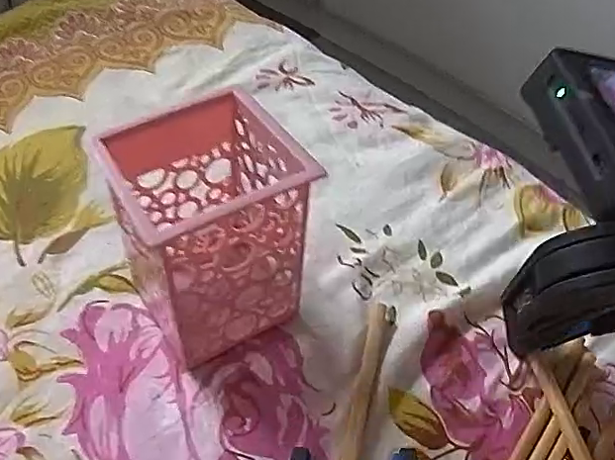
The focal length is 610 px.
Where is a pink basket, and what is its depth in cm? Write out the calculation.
Position in the image: (207, 183)
Endpoints: (188, 104), (265, 329)
Span in the image = √((265 − 188)² + (329 − 104)²) = 238 px
Real span ≈ 11.5 cm
Depth = focal length × real span ÷ span in the image = 610 × 11.5 ÷ 238 = 29.5 cm
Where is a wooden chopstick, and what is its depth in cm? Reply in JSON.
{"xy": [383, 318], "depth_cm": 32.3}
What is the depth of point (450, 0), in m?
0.776
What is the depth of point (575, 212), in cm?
38.9
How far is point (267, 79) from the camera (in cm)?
43.4
